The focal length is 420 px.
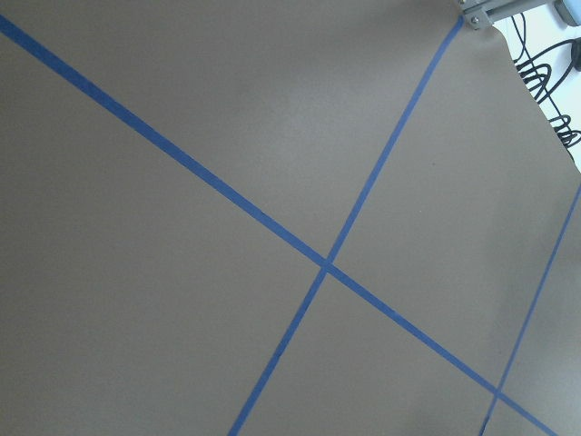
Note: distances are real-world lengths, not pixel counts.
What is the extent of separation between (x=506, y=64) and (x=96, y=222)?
564 millimetres

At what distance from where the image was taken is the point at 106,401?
336mm

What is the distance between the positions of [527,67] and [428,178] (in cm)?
40.1

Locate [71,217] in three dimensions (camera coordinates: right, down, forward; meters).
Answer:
(-0.165, -0.002, 0.316)

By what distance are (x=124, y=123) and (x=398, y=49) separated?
0.317m

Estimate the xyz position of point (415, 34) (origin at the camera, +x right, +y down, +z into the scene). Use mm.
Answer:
(146, -216, 492)

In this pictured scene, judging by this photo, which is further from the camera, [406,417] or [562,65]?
[562,65]

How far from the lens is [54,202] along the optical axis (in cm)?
31.0

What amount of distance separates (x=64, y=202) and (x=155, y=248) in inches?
3.03

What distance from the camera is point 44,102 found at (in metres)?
0.303

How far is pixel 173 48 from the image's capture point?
349mm

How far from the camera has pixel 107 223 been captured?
0.330m

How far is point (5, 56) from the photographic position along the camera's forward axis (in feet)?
0.951

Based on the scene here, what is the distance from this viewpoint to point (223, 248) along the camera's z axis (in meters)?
0.382

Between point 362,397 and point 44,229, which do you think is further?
point 362,397

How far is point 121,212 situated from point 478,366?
0.523 m

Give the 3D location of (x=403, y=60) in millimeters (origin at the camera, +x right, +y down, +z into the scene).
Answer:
(130, -183, 485)

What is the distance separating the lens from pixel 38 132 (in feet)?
0.993

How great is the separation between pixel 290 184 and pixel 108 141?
168mm

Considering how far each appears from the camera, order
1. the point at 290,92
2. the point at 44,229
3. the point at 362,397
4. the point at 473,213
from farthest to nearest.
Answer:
the point at 473,213 → the point at 362,397 → the point at 290,92 → the point at 44,229

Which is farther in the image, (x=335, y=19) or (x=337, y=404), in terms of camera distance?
(x=337, y=404)

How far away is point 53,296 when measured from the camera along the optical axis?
313 millimetres

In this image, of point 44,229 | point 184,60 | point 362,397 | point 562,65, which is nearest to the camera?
point 44,229
